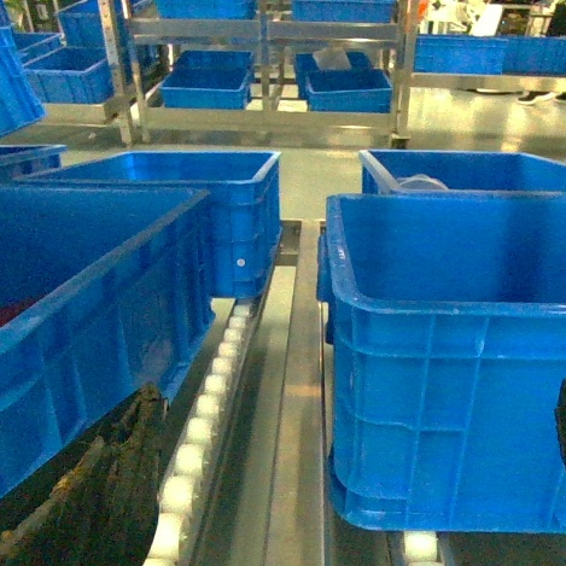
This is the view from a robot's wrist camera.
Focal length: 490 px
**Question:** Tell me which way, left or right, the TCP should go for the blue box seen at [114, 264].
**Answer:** left

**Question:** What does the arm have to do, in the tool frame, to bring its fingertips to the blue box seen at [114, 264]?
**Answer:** 5.8in left, then 3.0in down, then 8.7in forward

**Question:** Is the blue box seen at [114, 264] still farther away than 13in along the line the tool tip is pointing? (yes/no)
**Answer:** no

